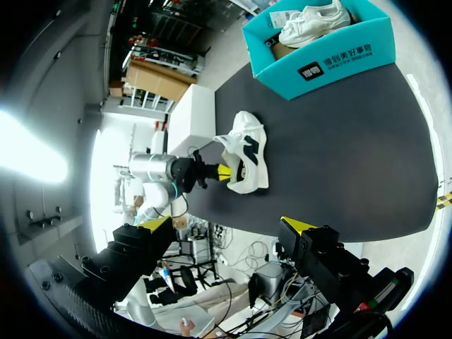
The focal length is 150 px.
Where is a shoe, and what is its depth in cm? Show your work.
Pixel: (245, 140)
Endpoints: (223, 158), (264, 146)
Size in the image = sqrt((264 - 223)**2 + (158 - 146)**2) = 43 px
Physical size ~ 13.7 cm
Depth = focal length * physical size / size in the image = 150 * 13.7 / 43 = 47.8 cm
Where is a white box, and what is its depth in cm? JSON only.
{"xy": [192, 119], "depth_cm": 65.3}
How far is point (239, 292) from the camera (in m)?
1.17
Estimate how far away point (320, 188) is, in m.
0.32
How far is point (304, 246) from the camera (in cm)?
6.8
